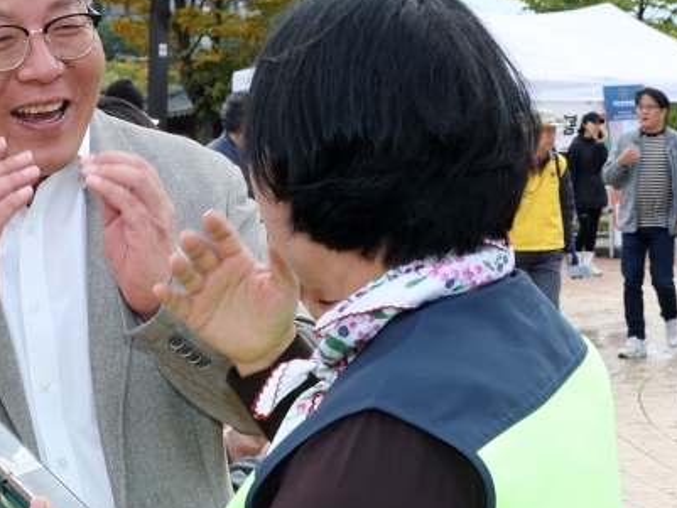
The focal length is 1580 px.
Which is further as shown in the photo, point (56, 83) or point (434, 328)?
point (56, 83)

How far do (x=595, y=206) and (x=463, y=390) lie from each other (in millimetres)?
18843

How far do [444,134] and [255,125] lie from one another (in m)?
0.19

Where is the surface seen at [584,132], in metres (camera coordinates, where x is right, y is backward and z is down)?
(2.98, -19.69, -1.47)

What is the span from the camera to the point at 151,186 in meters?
1.98

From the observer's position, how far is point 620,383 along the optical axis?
39.3 ft

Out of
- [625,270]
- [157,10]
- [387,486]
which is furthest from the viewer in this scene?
[157,10]

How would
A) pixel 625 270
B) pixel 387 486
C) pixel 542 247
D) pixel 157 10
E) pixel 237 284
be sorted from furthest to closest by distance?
pixel 157 10 > pixel 625 270 > pixel 542 247 > pixel 237 284 > pixel 387 486

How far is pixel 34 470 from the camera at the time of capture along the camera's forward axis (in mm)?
1639

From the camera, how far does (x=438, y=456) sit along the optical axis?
130 cm

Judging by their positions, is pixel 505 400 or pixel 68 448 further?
pixel 68 448

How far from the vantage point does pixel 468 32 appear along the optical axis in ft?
4.98

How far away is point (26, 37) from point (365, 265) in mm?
779

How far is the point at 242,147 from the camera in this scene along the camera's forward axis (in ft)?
5.09

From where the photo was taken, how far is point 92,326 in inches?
82.0

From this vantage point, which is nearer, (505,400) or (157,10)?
(505,400)

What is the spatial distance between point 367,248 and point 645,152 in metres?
12.0

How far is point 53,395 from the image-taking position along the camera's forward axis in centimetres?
204

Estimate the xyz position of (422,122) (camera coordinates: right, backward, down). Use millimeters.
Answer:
(75, -1447, -119)

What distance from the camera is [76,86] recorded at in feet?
6.90

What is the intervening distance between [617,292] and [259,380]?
16.3 meters

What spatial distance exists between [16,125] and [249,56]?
80.9 feet

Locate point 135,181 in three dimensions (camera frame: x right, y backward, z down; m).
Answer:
(-0.25, -1.97, -0.09)
